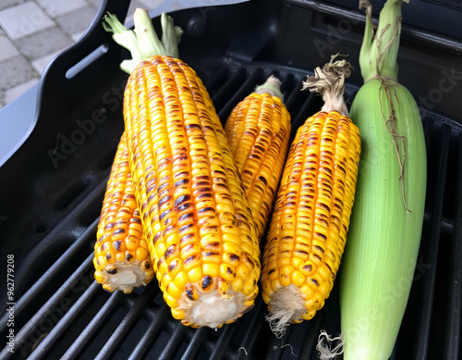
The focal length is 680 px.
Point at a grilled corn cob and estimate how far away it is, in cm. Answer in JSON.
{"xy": [188, 192], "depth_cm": 40.8}
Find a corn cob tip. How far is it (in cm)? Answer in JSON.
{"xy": [144, 37], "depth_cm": 52.3}
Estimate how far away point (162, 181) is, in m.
0.417
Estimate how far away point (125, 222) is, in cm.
44.0
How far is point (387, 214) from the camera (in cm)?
46.2
